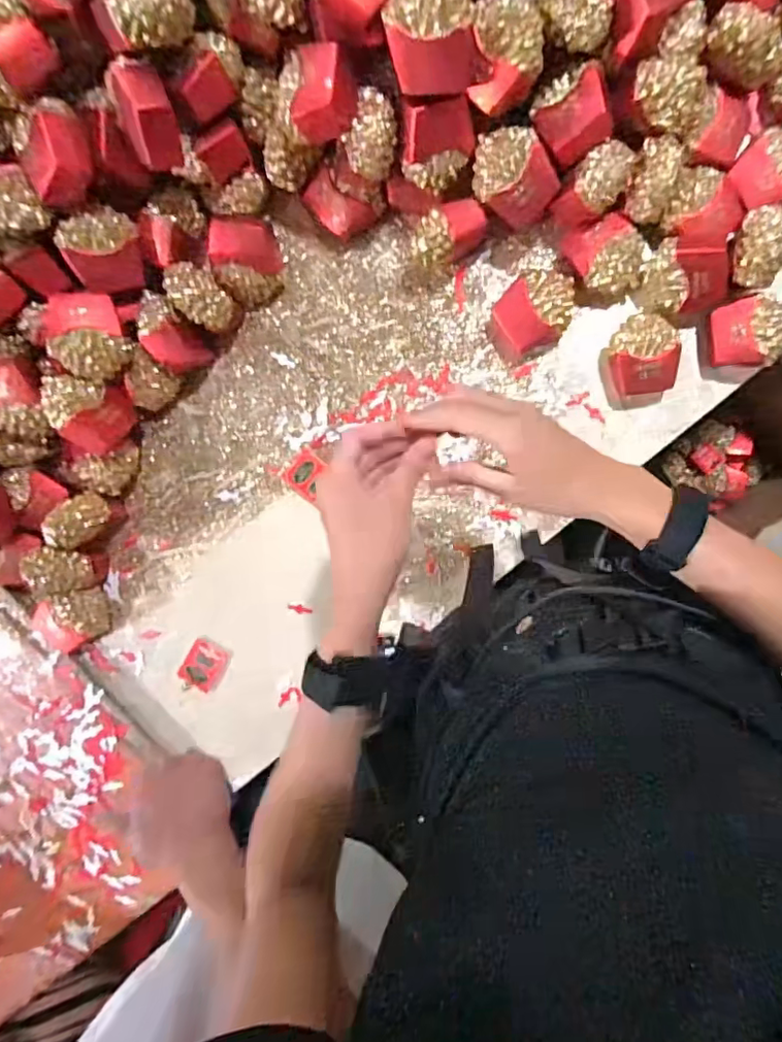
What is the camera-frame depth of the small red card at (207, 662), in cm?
72.0
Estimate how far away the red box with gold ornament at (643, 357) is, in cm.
61.6
